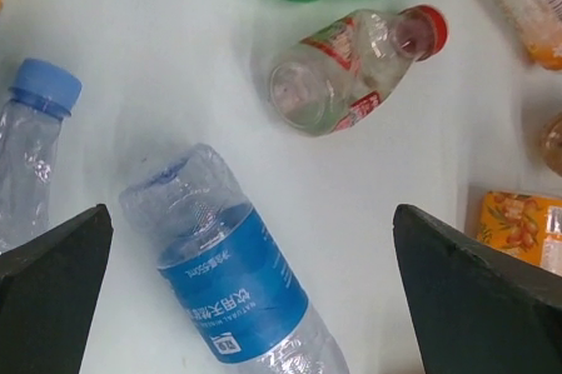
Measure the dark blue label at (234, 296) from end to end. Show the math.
Real size ≈ 5.8 cm
Edges: (194, 322), (286, 263)
Size in pixels = √((286 − 194)² + (322 − 263)²) = 109 px
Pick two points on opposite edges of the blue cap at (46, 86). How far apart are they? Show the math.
Real size ≈ 2.4 cm
Edges: (36, 108), (56, 66)
Size in pixels = √((56 − 36)² + (108 − 66)²) = 47 px
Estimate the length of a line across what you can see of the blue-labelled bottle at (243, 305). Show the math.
Real size ≈ 5.9 cm
Edges: (200, 333), (293, 274)
Size in pixels = √((293 − 200)² + (333 − 274)²) = 110 px
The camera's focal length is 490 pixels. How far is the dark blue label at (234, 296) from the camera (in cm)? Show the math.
Distance = focal length × real size / size in pixels = 490 × 5.8 / 109 = 26.1 cm
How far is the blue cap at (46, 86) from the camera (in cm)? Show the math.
Distance = focal length × real size / size in pixels = 490 × 2.4 / 47 = 25.0 cm
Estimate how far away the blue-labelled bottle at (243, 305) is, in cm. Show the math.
Distance = focal length × real size / size in pixels = 490 × 5.9 / 110 = 26.3 cm
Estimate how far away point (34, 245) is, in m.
0.111
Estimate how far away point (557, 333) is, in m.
0.068
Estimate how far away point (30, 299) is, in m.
0.099
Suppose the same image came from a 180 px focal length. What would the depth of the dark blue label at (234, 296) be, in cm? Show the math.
Distance = focal length × real size / size in pixels = 180 × 5.8 / 109 = 9.6 cm
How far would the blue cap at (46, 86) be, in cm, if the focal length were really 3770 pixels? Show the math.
Distance = focal length × real size / size in pixels = 3770 × 2.4 / 47 = 192.5 cm
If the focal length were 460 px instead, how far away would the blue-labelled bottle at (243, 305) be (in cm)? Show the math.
Distance = focal length × real size / size in pixels = 460 × 5.9 / 110 = 24.7 cm
